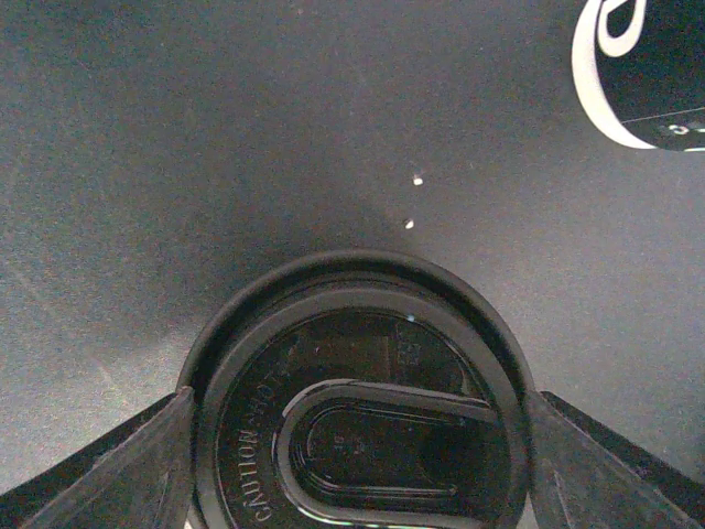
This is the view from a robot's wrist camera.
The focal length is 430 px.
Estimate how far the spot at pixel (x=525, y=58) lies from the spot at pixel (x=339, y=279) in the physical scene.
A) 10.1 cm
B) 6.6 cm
A
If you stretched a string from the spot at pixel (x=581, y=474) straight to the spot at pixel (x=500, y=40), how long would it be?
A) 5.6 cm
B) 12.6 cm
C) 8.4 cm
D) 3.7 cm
B
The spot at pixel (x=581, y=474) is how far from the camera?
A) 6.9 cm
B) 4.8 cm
A
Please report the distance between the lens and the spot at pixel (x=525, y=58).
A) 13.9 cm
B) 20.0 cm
A
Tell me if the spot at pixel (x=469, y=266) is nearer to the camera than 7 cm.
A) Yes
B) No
B
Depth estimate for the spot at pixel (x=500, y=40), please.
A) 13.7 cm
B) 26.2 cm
A
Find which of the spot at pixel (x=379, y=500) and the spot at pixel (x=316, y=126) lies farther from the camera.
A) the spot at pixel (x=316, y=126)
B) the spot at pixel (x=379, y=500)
A
